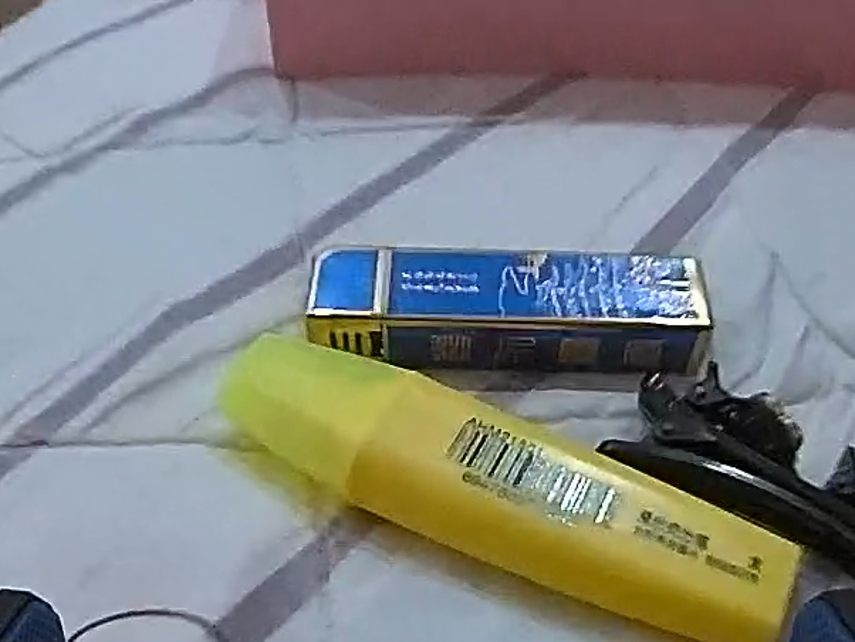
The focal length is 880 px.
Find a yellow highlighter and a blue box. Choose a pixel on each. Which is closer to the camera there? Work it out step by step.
Yellow highlighter: pixel (513, 497), depth ≈ 13.6 cm
Blue box: pixel (513, 313), depth ≈ 16.4 cm
Compare the depths: 13.6 < 16.4
Closer: yellow highlighter
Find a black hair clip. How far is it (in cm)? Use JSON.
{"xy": [847, 512], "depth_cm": 13.6}
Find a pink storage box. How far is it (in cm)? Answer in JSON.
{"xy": [669, 7], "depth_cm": 23.1}
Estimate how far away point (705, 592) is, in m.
0.13
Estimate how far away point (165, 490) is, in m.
0.15
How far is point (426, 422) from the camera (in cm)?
14.3
